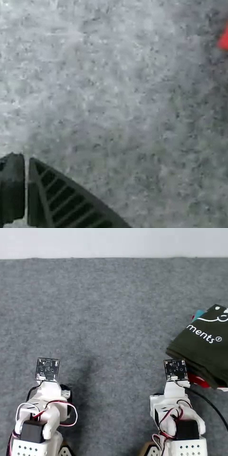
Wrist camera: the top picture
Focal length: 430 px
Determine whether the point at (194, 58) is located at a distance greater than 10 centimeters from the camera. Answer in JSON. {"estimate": true}
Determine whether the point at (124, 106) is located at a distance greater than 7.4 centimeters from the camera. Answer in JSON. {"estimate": true}
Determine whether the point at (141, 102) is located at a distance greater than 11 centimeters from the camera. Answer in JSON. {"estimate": true}
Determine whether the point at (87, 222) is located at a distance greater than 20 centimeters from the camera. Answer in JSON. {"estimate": false}
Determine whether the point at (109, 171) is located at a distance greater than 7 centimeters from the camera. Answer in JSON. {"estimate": true}
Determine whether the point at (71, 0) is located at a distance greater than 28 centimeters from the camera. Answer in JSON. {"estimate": false}
